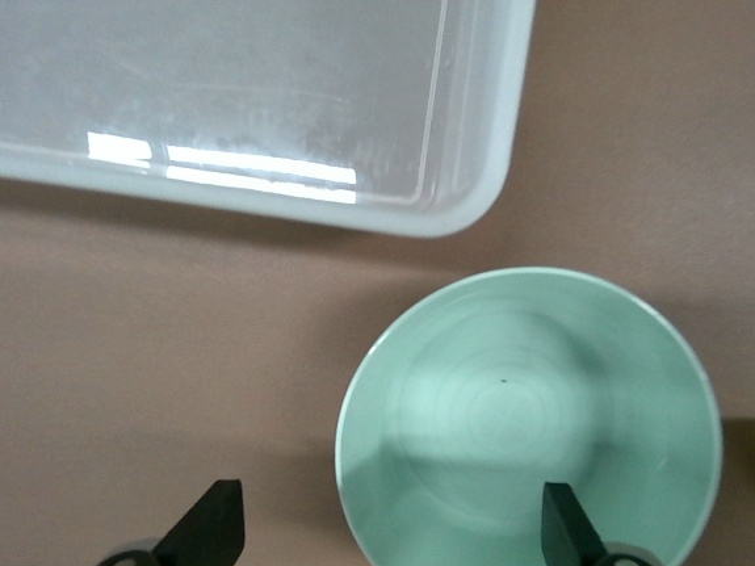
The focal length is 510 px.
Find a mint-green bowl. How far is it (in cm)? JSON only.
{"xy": [527, 377], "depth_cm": 20.0}
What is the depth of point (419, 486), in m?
0.20
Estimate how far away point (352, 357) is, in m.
0.20
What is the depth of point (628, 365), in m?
0.18
